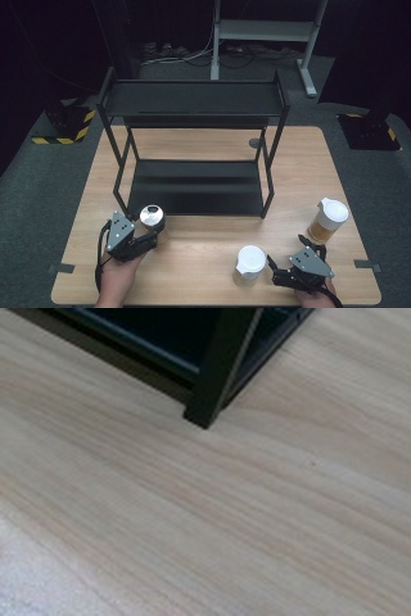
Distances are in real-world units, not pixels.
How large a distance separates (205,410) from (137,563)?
0.059 metres

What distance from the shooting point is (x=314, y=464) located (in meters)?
0.176

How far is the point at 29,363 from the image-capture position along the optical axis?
167 mm

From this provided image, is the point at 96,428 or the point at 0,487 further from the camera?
the point at 96,428

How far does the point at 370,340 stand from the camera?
0.263 m

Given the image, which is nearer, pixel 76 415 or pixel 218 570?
pixel 218 570

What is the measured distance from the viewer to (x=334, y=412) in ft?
0.667

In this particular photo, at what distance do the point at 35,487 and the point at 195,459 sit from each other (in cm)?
4.7

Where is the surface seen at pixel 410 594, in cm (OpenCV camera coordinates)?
(5.1, 3.3, 14.6)

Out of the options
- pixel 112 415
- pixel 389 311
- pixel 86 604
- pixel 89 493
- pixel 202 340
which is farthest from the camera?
pixel 389 311

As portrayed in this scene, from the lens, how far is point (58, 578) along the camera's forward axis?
11.4cm

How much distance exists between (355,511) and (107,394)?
3.13 inches

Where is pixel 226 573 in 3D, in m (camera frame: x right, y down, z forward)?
(0.005, 0.026, 0.131)

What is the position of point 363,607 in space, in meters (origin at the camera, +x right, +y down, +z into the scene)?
(0.037, 0.035, 0.137)

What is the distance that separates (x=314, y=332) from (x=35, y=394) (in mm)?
137

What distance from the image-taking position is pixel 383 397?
22.5 centimetres

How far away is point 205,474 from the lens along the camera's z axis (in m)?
0.155

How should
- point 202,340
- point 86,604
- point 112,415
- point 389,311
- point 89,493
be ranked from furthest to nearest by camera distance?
point 389,311 > point 202,340 > point 112,415 > point 89,493 > point 86,604

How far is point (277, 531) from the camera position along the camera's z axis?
0.483ft

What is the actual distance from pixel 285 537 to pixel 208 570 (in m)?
0.027

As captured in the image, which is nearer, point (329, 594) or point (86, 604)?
point (86, 604)

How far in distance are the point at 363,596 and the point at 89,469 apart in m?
0.075

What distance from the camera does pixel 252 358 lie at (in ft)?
0.632
